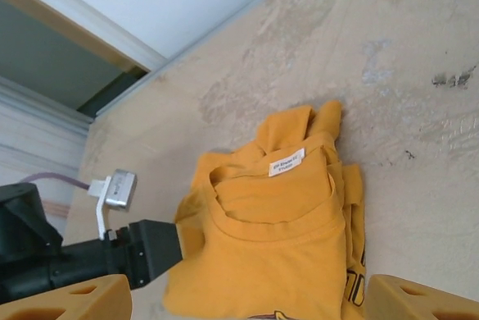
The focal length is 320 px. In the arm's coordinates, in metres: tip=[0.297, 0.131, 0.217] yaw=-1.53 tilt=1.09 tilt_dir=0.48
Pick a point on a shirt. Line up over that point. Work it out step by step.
Shirt: pixel (264, 241)
Going straight down, the gripper lands at: (429, 317)
Offset right in the picture ≈ -0.116 m
Offset up in the picture ≈ 0.067 m
Picture right, in the arm's axes = (cos(yaw), sin(yaw)) = (cos(-1.53), sin(-1.53)) = (0.041, -0.999)
Picture up, in the arm's axes = (-sin(yaw), cos(yaw)) = (0.999, 0.041)
Move = offset right * picture right + offset up * picture up = -0.116 * (0.041, -0.999) + 0.067 * (0.999, 0.041) = (0.062, 0.119) m
Target = tip + move = (0.297, 0.131) + (0.062, 0.119) = (0.359, 0.250) m
Distance to move = sqrt(0.062^2 + 0.119^2) = 0.134 m
Lined up to begin with (within 0.02 m)? 0.134 >= 0.02, so no
